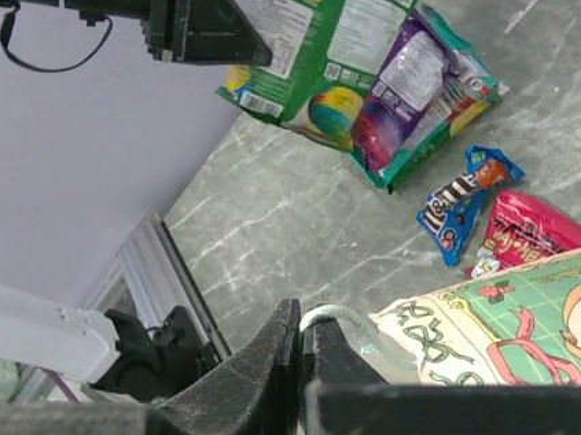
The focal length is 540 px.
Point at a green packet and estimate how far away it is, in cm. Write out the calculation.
Position in the image: (331, 10)
Edge pixels: (252, 6), (381, 63)
Span in pixels = sqrt((381 - 252)^2 + (63 - 6)^2) = 141 px
True span ≈ 11.6 cm
Depth = focal length * true span / span in pixels = 540 * 11.6 / 141 = 44.4 cm
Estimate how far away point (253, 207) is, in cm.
71.9
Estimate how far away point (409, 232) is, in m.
0.56
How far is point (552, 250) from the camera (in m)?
0.46
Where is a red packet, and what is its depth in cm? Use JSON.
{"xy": [529, 229], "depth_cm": 47.0}
